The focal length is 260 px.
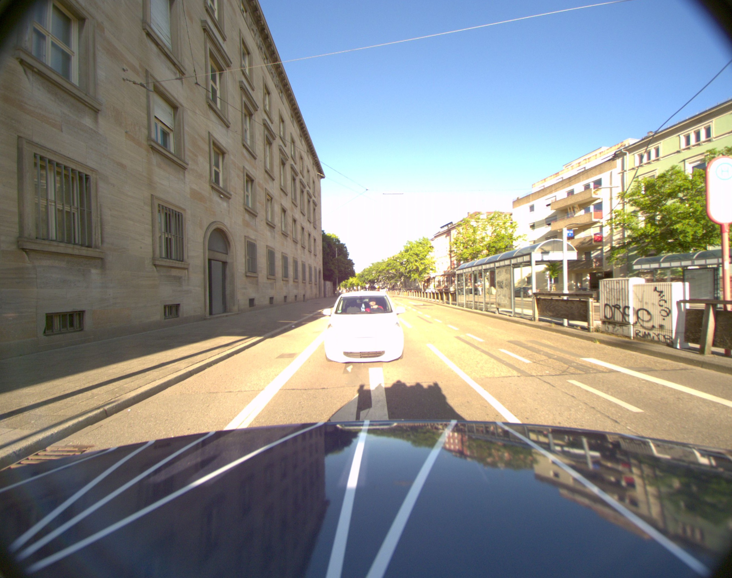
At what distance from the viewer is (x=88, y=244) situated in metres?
6.78

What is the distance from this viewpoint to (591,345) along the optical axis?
6494 millimetres

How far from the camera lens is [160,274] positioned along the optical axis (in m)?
9.23

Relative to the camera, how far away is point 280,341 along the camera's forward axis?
8.59 metres

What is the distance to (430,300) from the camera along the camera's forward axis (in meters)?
26.7

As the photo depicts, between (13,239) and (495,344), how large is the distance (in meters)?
11.5

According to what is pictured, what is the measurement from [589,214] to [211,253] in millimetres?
38570

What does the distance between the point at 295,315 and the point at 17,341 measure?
35.1 feet

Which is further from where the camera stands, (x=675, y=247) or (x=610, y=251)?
(x=610, y=251)

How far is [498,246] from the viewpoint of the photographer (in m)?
44.3

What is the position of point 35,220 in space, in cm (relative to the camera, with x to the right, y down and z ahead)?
(-772, -166, 597)

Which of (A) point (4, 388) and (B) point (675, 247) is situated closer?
(A) point (4, 388)

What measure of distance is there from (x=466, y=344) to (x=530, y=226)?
1636 inches

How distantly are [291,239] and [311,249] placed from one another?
895 centimetres

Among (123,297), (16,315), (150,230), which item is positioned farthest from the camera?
(150,230)

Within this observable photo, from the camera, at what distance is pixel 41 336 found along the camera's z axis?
586 centimetres

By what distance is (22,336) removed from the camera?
5526mm

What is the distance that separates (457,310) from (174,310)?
48.1 feet

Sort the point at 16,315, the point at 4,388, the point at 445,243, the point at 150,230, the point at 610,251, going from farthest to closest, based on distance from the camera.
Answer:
the point at 445,243
the point at 610,251
the point at 150,230
the point at 16,315
the point at 4,388

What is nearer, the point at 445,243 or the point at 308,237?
the point at 308,237

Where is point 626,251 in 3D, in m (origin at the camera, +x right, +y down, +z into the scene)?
(28.15, -4.40, 27.94)

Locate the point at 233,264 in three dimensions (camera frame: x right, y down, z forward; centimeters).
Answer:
(-737, -152, 1413)

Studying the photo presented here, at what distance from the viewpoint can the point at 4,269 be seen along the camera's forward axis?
5.28 meters
